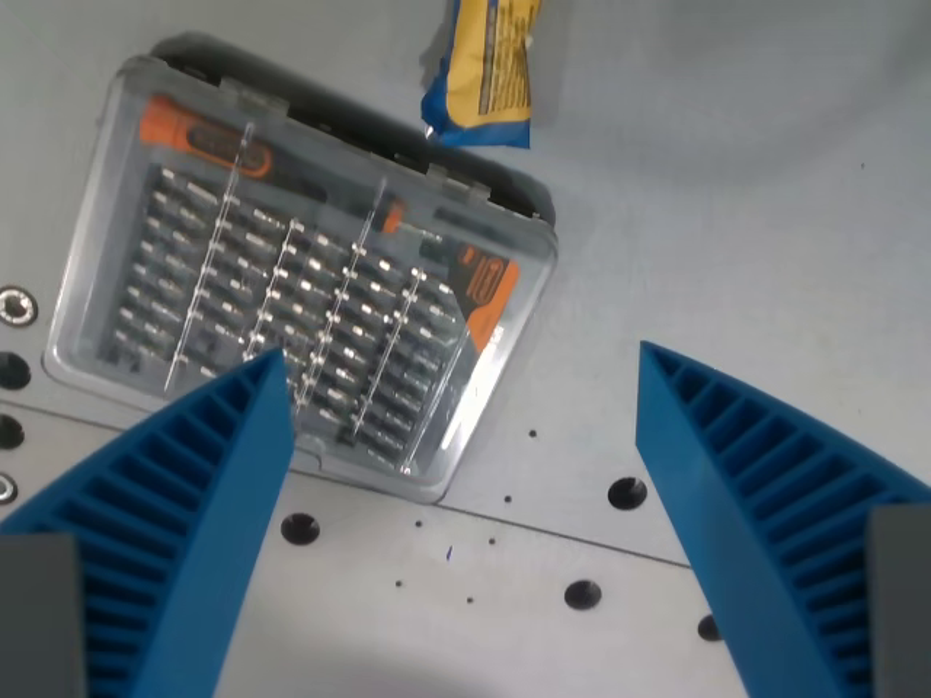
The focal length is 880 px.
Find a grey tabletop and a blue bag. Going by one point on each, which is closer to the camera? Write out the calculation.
Grey tabletop: pixel (728, 218), depth ≈ 35.3 cm
Blue bag: pixel (485, 76), depth ≈ 29.9 cm
Compare the depths: 29.9 < 35.3
Closer to the camera: blue bag
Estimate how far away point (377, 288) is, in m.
0.343
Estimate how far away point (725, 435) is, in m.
0.125
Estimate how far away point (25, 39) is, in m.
0.321
